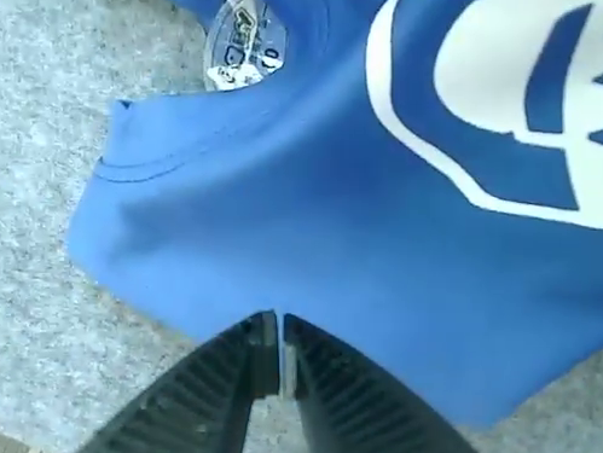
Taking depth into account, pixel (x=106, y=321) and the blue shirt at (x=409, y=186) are 5.3 inches apart.
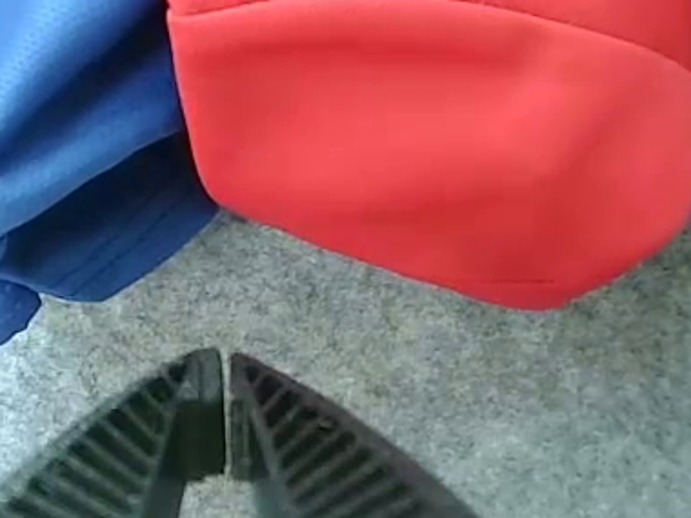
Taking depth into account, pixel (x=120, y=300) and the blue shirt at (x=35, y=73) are 5.0 inches apart.
